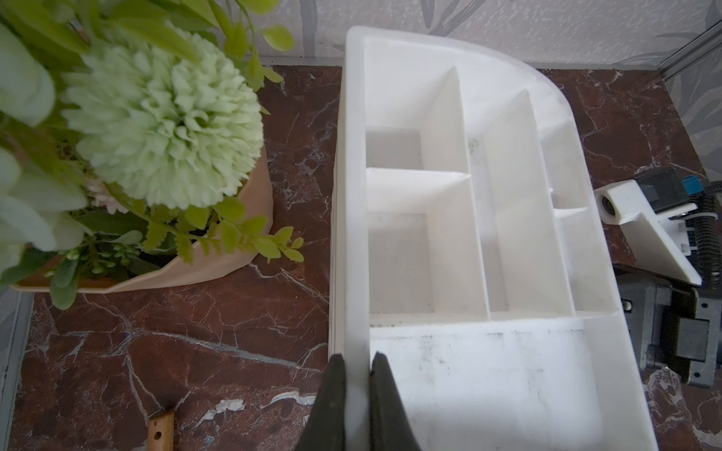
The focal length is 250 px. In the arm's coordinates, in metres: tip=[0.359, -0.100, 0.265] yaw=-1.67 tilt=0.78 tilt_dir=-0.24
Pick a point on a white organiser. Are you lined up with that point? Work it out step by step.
White organiser: pixel (475, 287)
Spot straight below the gripper: (359, 367)
Offset right in the picture ≈ 0.063 m
Offset up in the picture ≈ 0.029 m
Picture right, in the arm's axes = (cos(yaw), sin(yaw)) = (cos(-1.67), sin(-1.67)) = (-0.099, -0.995)
Picture up, in the arm's axes = (-sin(yaw), cos(yaw)) = (0.995, -0.099)
Move = offset right × picture right + offset up × picture up = 0.063 × (-0.099, -0.995) + 0.029 × (0.995, -0.099) = (0.023, -0.066) m
New position = tip + move = (0.359, -0.100) + (0.023, -0.066) = (0.382, -0.166) m
Distance to move = √(0.023² + (-0.066)²) = 0.070 m
Lined up (within 0.02 m)? 0.070 ≥ 0.02, so no
